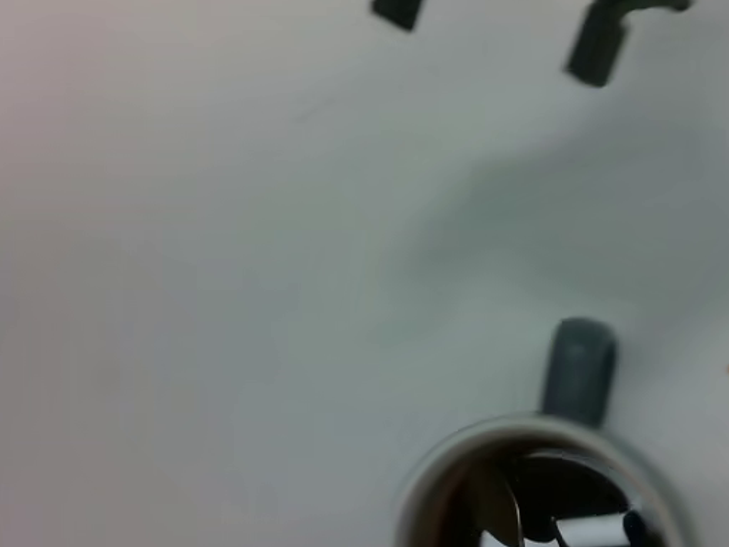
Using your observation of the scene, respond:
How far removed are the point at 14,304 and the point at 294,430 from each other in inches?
5.97

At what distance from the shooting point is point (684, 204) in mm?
326

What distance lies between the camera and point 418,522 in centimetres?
25.4

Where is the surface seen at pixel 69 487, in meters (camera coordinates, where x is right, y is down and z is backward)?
(-0.126, 0.091, -0.371)

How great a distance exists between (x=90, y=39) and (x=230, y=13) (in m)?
0.074

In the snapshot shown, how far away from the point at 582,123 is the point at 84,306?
0.229 m

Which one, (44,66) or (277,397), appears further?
(44,66)

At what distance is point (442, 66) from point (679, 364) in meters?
0.156

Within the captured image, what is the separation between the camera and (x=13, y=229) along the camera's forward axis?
0.415m

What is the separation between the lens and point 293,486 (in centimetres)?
34.2

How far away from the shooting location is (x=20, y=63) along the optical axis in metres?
0.441

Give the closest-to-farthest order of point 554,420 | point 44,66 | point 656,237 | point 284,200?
1. point 554,420
2. point 656,237
3. point 284,200
4. point 44,66

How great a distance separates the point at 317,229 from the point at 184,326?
0.071m

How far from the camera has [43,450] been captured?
37.9 centimetres

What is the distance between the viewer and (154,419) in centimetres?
36.8

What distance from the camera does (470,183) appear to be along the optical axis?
354mm

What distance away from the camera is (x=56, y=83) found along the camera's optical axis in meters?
0.431

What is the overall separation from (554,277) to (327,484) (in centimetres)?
11.9

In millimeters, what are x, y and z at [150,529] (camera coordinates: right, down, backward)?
(-87, 105, -355)

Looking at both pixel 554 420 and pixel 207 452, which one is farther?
pixel 207 452

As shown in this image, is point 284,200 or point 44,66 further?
point 44,66

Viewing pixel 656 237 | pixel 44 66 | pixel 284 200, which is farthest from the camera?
pixel 44 66

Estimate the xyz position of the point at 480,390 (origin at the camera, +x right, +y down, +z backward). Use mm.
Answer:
(44, 45, -330)
